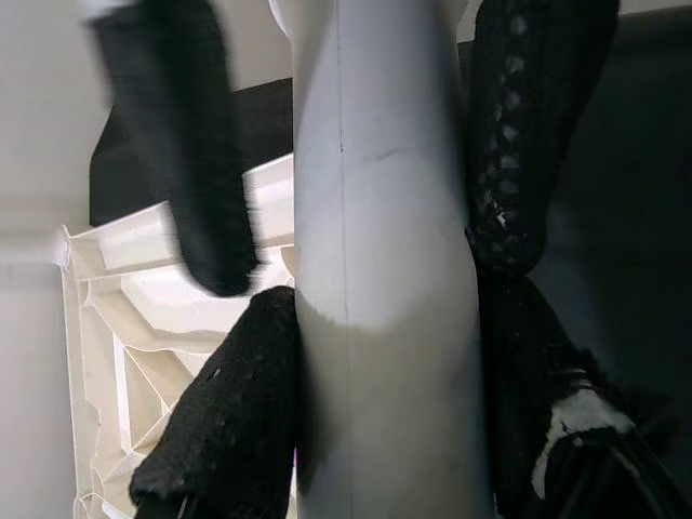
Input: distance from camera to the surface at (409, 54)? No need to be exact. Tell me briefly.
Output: 8 cm or so.
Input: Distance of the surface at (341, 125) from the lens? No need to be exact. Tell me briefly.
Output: Roughly 7 cm from the viewpoint.
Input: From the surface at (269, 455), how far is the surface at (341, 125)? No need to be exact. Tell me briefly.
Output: The distance is about 5 cm.
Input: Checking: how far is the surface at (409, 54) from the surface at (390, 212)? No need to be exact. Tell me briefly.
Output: About 3 cm.
